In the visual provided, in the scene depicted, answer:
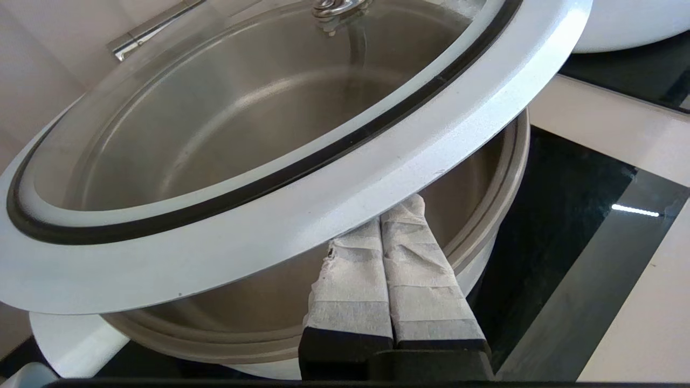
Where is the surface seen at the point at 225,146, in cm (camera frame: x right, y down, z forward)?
(-12.1, -5.3, 35.6)

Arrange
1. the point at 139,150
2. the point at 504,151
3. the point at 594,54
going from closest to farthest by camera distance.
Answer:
the point at 504,151 → the point at 139,150 → the point at 594,54

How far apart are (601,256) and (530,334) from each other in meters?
0.089

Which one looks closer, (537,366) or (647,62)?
(537,366)

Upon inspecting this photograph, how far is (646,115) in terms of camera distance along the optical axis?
338 millimetres

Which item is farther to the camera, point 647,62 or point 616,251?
point 647,62

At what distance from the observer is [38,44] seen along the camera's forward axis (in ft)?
1.044

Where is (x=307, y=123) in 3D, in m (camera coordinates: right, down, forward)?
(-0.040, -0.080, 0.372)

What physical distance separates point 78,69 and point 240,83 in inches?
6.17

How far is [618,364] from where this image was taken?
229 millimetres

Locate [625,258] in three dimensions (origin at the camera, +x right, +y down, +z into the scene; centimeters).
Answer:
(21.6, 4.6, 27.0)

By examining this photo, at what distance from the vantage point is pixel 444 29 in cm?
28.7

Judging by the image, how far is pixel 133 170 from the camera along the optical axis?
288 mm

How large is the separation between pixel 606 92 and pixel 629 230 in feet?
0.541

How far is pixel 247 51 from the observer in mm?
355

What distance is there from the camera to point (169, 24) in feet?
1.166

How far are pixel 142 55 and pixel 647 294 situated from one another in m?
0.456

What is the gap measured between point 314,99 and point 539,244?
0.257 meters

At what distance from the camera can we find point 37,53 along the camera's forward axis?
1.054 feet

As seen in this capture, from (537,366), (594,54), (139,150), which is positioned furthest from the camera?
(594,54)

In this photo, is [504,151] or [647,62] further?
[647,62]

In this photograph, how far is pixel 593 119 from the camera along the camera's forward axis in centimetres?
34.9

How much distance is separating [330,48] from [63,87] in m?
0.268
